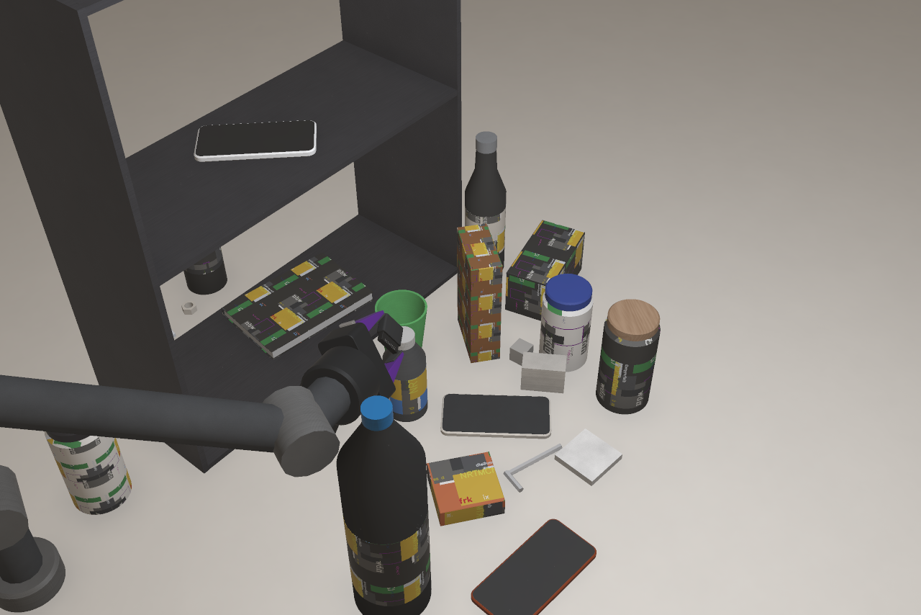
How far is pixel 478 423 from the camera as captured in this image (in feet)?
4.443

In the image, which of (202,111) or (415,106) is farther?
(202,111)

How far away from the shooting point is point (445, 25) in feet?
4.332

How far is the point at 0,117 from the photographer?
6.256 feet

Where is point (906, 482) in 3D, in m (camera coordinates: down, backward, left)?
(0.216, -1.292, -0.553)

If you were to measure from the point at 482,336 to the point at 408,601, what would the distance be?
0.408 metres

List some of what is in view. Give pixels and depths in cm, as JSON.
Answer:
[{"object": "bottle", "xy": [409, 380], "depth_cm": 131.4}, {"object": "block", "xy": [519, 351], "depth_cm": 142.9}]

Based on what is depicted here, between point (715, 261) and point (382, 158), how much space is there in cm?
53.2

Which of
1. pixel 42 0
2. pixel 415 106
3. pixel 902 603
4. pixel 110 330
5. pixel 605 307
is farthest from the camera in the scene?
pixel 605 307

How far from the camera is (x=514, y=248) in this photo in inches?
64.06

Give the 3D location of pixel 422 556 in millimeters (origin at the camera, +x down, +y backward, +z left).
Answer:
(261, -1094, 40)

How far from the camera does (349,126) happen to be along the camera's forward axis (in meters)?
1.309

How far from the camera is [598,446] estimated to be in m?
1.324

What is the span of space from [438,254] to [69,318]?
0.549m

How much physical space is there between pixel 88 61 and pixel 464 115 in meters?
1.052

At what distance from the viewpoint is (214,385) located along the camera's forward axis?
140.5cm

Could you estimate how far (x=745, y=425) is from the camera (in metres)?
1.360

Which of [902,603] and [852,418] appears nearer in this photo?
[902,603]
